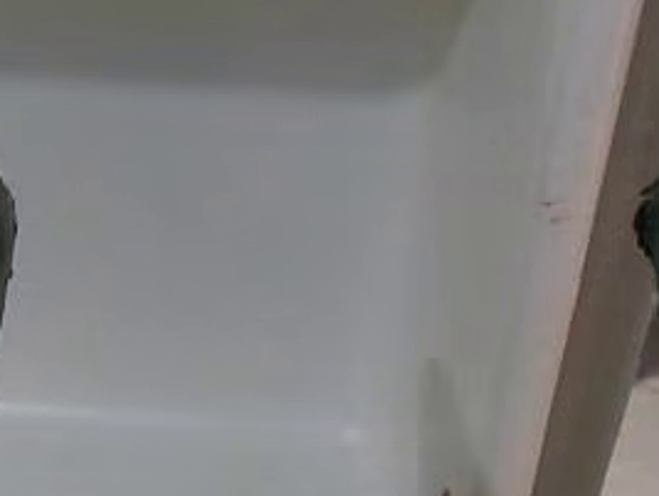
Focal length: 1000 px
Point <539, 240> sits 172 mm from the camera.
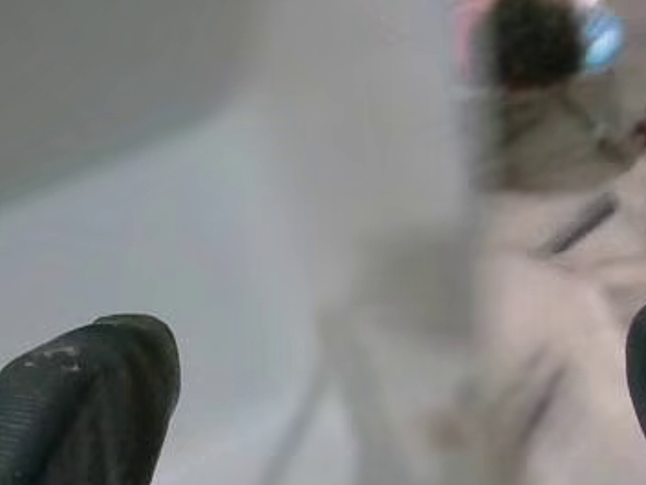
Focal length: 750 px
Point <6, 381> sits 73 mm from the camera.
